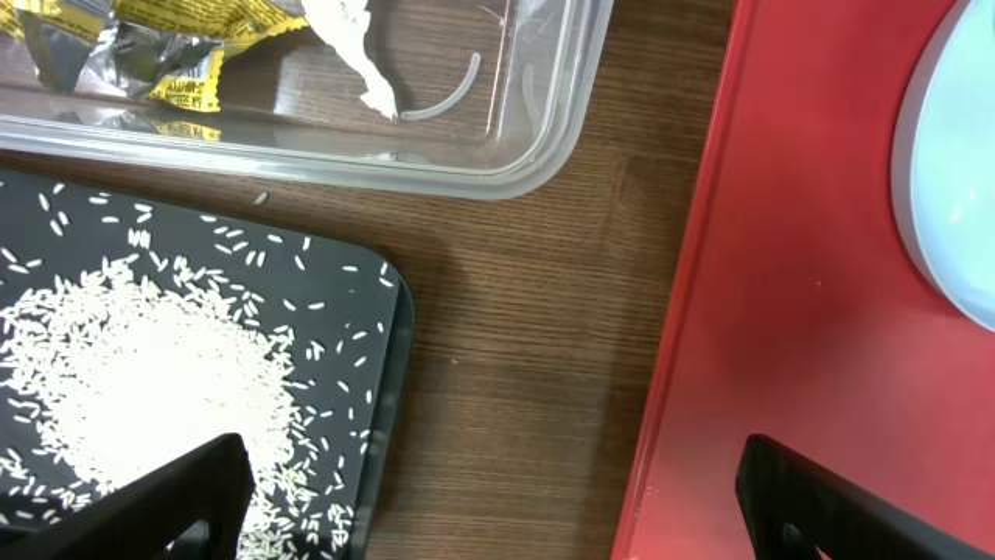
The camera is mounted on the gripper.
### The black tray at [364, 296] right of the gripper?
No.

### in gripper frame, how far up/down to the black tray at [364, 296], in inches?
It's 1.1 inches down.

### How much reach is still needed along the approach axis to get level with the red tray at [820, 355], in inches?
I'd say 5.2 inches.

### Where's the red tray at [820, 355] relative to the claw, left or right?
Right for the red tray at [820, 355].

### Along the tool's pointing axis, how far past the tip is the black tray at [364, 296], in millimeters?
119 millimeters.

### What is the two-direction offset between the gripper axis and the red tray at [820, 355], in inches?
It's 6.1 inches right and 2.6 inches down in the gripper's frame.

